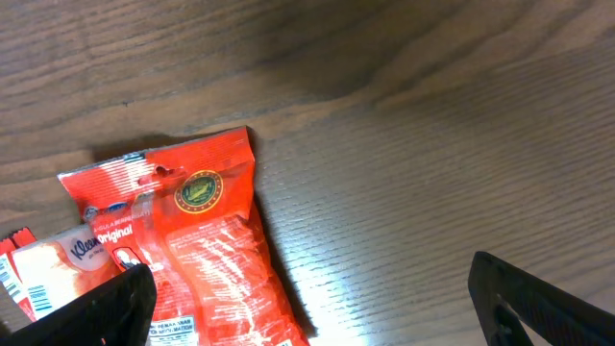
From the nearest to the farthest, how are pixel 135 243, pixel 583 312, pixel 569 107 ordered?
pixel 583 312, pixel 135 243, pixel 569 107

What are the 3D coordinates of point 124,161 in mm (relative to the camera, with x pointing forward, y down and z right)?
(186, -6, -108)

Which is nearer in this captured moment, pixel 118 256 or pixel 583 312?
pixel 583 312

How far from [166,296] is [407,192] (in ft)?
0.55

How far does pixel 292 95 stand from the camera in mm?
200

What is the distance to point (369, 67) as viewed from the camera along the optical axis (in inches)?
7.79

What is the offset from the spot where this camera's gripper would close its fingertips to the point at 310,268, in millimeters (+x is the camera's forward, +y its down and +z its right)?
(117, 31, 4)

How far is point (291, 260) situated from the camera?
0.21 metres

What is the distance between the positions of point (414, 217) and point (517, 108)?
3.79 inches

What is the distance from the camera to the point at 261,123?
0.20 m

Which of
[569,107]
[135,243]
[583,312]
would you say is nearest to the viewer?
[583,312]

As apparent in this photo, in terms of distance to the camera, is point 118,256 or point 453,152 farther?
point 453,152

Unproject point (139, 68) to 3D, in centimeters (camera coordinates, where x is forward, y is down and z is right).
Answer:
(19.9, -6.6, -10.6)

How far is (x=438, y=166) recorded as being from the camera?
204mm

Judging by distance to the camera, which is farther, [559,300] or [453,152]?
[453,152]

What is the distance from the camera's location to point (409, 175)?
20.5cm

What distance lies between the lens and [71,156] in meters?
0.21

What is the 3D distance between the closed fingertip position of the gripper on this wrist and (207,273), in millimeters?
102

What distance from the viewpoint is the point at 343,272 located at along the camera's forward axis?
212mm

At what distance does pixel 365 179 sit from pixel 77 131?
0.19m

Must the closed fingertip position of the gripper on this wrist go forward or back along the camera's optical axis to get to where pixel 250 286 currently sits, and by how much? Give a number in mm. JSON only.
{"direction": "forward", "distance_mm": 84}

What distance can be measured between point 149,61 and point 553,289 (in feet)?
0.74

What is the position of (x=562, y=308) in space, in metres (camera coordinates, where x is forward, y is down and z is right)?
(0.062, 0.028, 0.052)

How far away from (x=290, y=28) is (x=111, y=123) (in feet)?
0.43

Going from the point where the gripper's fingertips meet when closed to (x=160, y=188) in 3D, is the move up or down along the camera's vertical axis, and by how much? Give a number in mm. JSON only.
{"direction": "up", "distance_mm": 24}

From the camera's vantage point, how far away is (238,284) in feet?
0.58

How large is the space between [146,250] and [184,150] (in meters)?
0.06
